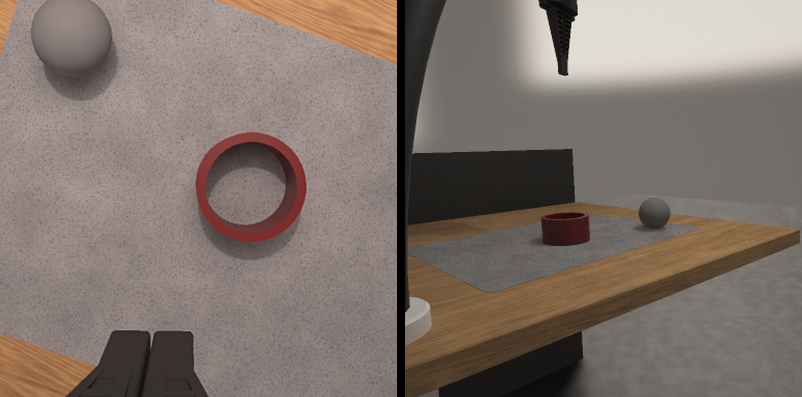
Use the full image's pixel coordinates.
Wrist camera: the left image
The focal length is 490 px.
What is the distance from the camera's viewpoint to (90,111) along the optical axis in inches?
17.73

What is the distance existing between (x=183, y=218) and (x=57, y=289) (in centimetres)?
13.8

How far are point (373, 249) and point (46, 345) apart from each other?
1.059ft

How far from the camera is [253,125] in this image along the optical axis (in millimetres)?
454

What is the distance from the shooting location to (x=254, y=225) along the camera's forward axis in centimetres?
45.2

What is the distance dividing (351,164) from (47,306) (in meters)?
0.315

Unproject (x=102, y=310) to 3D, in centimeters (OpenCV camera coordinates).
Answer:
(-9.1, 10.7, 46.8)

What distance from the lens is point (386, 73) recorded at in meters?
0.452

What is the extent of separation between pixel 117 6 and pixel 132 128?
111mm

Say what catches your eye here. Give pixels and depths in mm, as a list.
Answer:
- ball (70, 35): 380 mm

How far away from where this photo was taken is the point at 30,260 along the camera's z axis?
462 millimetres

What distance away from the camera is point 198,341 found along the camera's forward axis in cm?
47.2

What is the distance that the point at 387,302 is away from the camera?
18.56 inches

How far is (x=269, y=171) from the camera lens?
45.8cm

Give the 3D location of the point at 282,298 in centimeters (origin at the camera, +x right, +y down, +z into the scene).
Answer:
(7.9, 9.5, 46.9)
